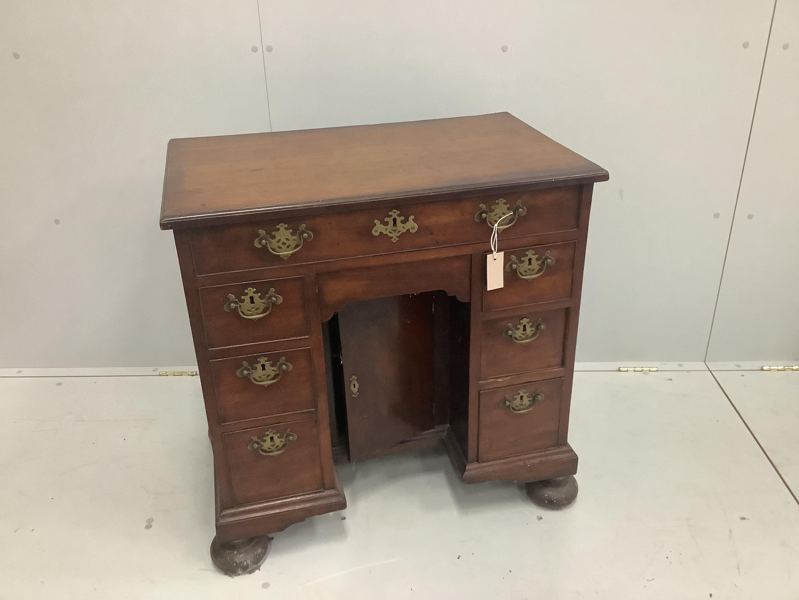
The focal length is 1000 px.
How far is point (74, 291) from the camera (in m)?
2.48
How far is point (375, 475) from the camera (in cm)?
222.4
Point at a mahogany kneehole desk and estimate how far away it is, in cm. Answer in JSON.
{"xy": [378, 308], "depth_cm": 198.5}
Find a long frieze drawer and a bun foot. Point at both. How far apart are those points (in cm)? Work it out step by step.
Long frieze drawer: at (382, 231), depth ≈ 177.0 cm
Bun foot: at (240, 555), depth ≈ 197.3 cm
Gap across the image ≈ 69.0 cm
Depth gap = 197.3 − 177.0 = 20.3 cm
Straight-line distance = √(gap across the image² + depth gap²) = √(69.0² + 20.3²) = 71.9 cm
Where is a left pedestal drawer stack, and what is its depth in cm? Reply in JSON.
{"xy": [263, 390], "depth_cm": 185.7}
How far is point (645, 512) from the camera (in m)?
2.10
